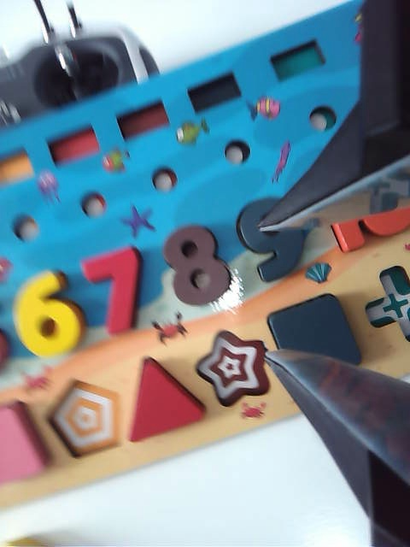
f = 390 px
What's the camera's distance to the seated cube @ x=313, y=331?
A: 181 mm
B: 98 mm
A
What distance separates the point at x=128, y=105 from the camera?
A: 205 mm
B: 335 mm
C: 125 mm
A
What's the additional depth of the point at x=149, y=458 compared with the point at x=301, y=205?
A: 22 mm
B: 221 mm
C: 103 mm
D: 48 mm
C
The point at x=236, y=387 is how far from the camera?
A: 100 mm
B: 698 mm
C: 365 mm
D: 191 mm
D
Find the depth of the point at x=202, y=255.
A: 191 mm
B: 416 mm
A
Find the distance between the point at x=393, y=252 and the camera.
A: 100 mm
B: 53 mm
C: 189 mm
C
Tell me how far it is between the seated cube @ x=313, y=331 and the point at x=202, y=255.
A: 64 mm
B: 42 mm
A
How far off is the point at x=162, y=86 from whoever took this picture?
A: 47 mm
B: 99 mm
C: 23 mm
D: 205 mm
D
